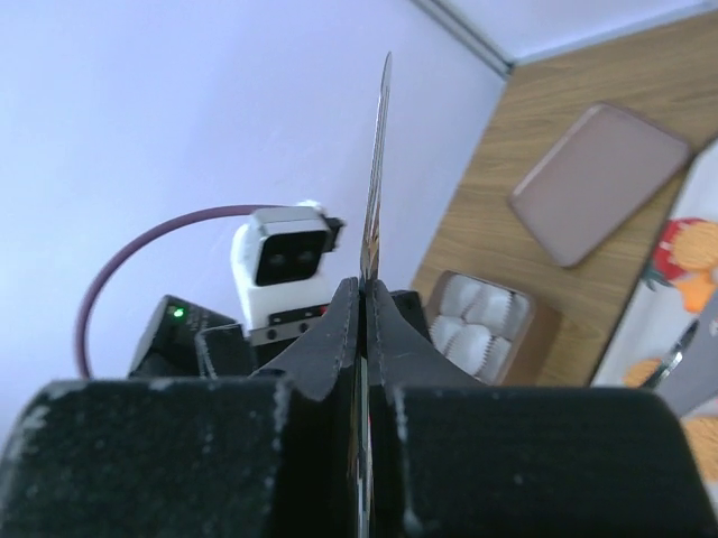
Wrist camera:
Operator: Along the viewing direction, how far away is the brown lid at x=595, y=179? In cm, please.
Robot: roughly 60.2 cm
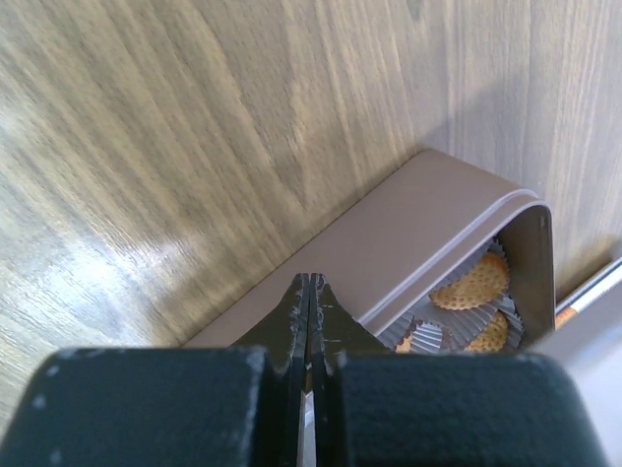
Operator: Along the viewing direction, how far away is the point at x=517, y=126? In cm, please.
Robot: roughly 21.5 cm
